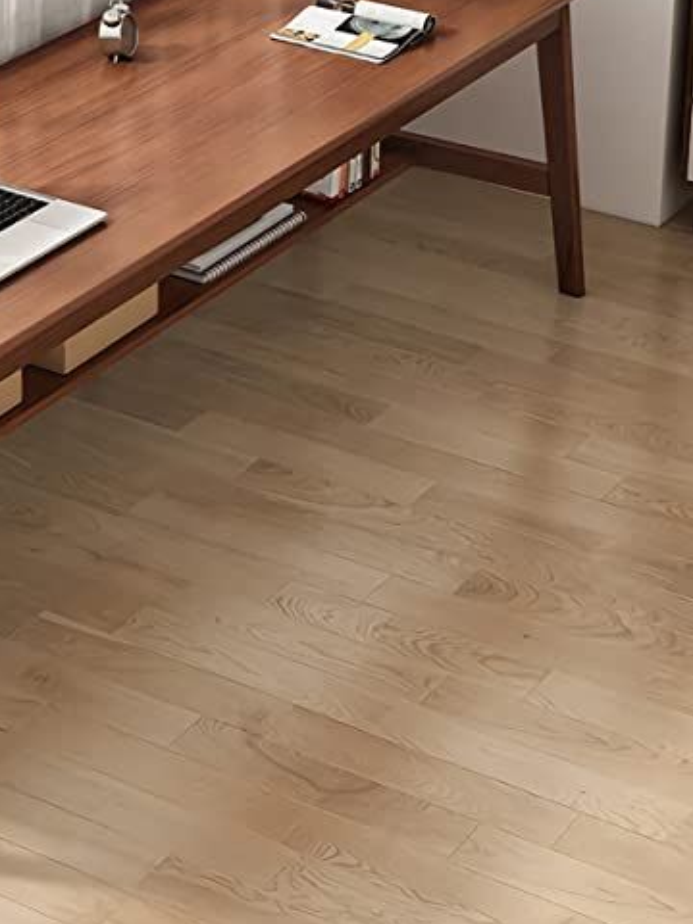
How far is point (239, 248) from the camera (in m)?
4.08
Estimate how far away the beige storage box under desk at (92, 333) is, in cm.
378.5
